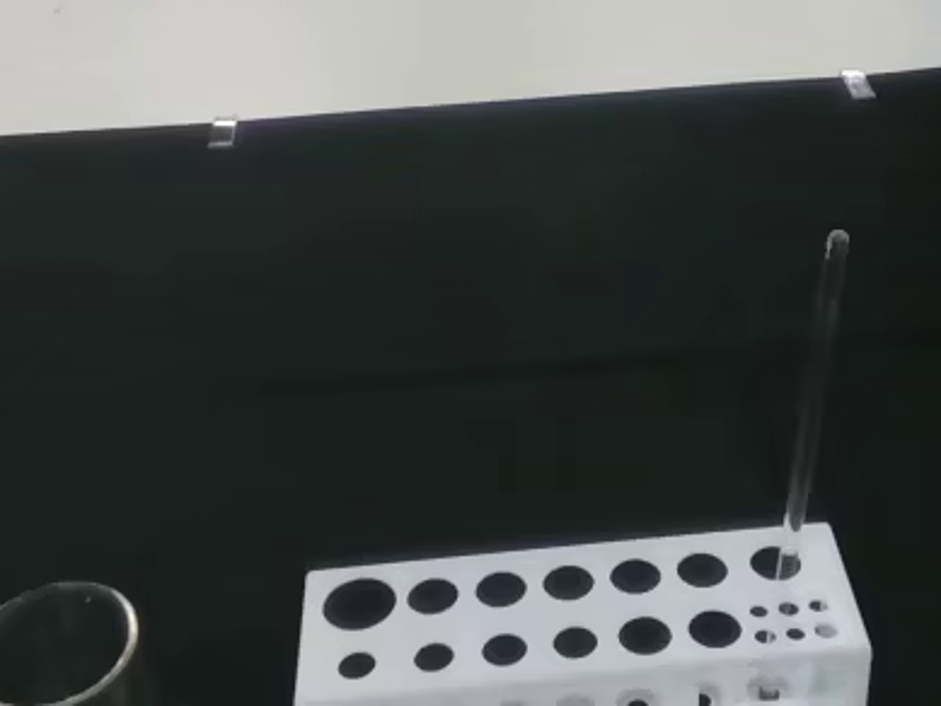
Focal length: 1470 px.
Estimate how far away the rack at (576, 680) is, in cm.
58.9
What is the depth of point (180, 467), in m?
0.819
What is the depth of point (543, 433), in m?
0.835
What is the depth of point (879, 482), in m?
0.796
